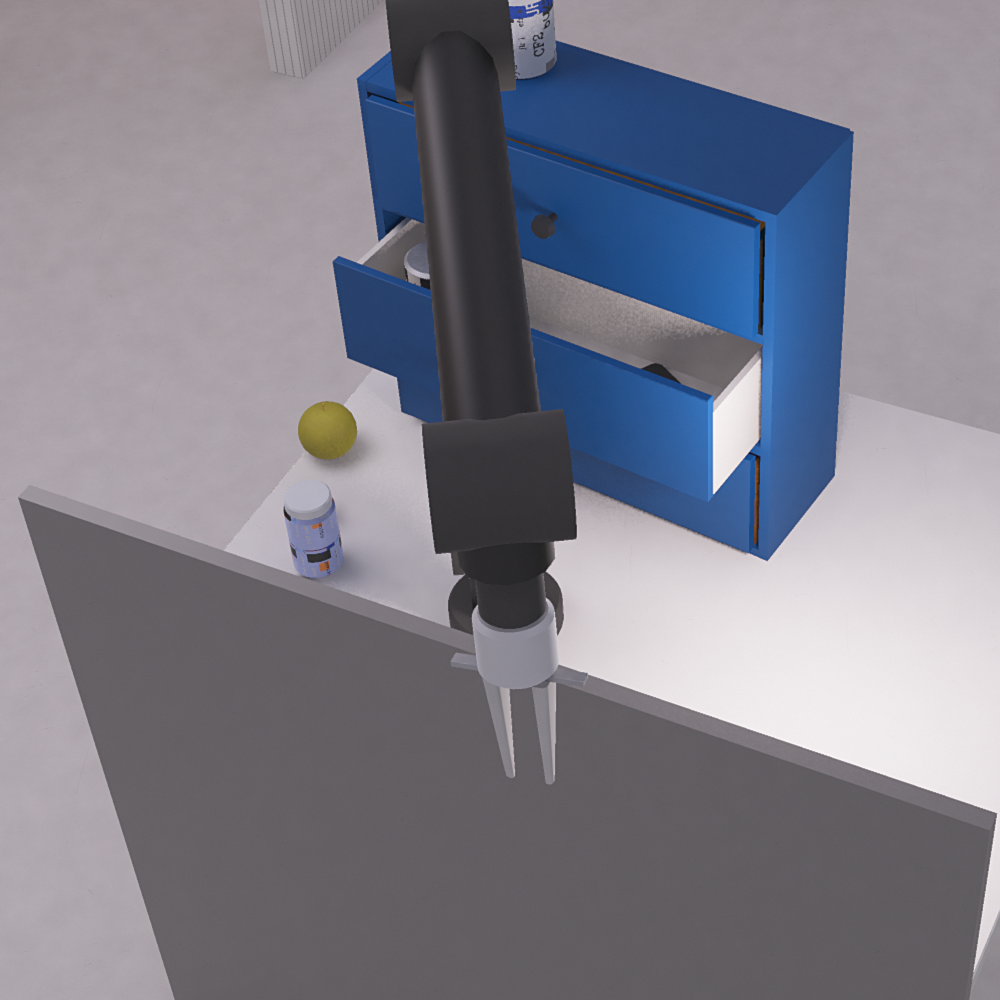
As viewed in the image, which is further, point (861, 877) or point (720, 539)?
point (720, 539)

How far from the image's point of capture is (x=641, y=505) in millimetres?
2544

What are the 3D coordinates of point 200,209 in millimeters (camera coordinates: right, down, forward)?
(-577, -560, 4117)

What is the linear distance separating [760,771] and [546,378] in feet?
2.02

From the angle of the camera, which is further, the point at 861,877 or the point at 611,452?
the point at 611,452

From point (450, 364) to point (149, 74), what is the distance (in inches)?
117.91

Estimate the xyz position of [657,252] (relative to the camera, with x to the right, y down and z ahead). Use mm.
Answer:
(167, -262, 2262)

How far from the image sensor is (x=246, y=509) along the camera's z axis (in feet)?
11.49

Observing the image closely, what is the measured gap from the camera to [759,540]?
2.48 m

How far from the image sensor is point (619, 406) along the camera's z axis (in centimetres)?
230.5

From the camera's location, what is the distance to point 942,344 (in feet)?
12.08

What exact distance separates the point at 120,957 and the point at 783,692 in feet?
3.50

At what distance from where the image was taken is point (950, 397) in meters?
3.58

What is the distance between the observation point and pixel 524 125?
2.29 metres

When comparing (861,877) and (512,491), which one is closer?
(512,491)

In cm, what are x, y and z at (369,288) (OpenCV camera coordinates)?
(-14.8, -24.0, 242.8)

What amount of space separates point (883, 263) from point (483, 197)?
2.21 m

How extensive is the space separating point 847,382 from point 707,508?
1.22m

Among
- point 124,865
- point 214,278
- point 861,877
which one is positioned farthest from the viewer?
point 214,278

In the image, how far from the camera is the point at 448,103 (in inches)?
71.94

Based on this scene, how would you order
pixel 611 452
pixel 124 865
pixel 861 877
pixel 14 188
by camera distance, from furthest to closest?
pixel 14 188
pixel 124 865
pixel 611 452
pixel 861 877

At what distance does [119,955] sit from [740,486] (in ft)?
3.65

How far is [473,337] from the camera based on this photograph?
5.479 feet
